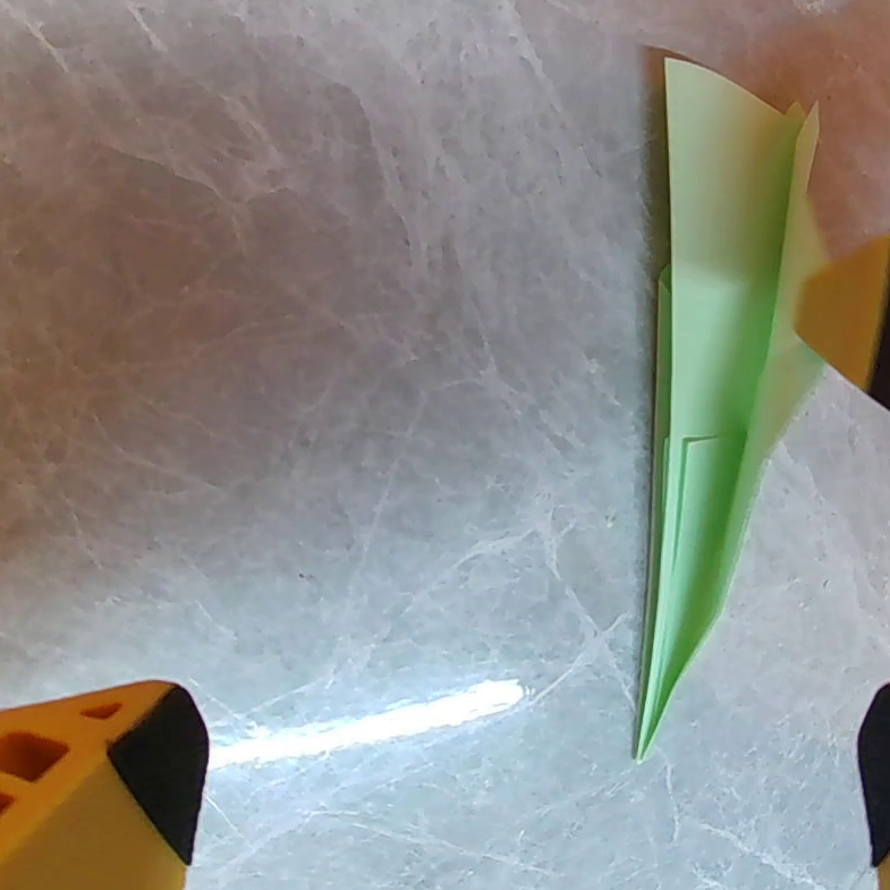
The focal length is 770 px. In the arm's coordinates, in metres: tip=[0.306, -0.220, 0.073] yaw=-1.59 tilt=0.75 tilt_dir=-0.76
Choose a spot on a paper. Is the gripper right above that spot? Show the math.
Paper: at (734, 371)
Spot straight below the gripper: (296, 587)
Error right in the picture ~ 0.126 m
Error up in the picture ~ 0.045 m
Picture right, in the arm's axes = (cos(yaw), sin(yaw)) = (cos(-1.59), sin(-1.59)) = (-0.019, -1.000)
Picture up, in the arm's axes = (-sin(yaw), cos(yaw)) = (1.000, -0.019)
Move = error right * picture right + error up * picture up = 0.126 * (-0.019, -1.000) + 0.045 * (1.000, -0.019) = (0.043, -0.127) m
Target = tip + move = (0.306, -0.220) + (0.043, -0.127) = (0.349, -0.347) m
Distance to move = sqrt(0.043**2 + (-0.127)**2) = 0.134 m
Lined up (within 0.02 m)? 0.134 >= 0.02, so no
